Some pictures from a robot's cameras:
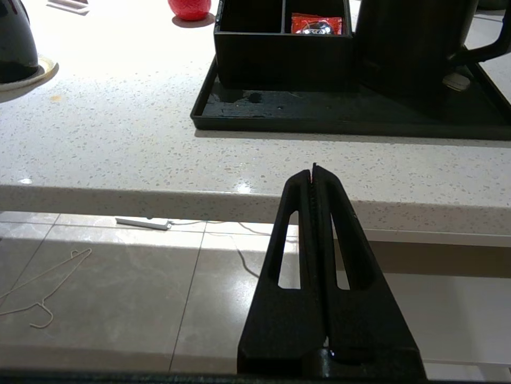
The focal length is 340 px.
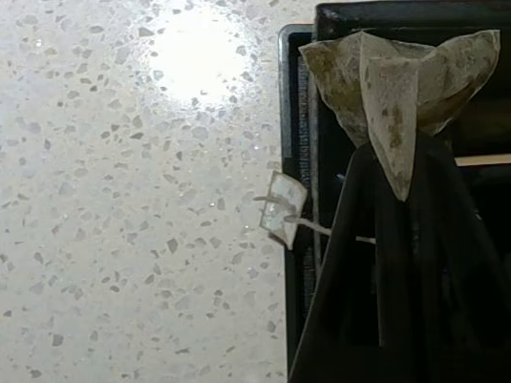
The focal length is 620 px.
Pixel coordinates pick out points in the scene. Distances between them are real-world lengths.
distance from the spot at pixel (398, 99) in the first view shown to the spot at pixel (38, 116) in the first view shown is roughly sixteen inches
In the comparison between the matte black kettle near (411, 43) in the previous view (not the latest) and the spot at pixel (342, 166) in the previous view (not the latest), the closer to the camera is the spot at pixel (342, 166) in the previous view (not the latest).
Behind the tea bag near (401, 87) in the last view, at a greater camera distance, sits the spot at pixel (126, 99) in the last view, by four inches.
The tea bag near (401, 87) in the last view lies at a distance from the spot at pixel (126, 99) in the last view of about five inches.
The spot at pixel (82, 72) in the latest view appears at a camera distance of nine inches.
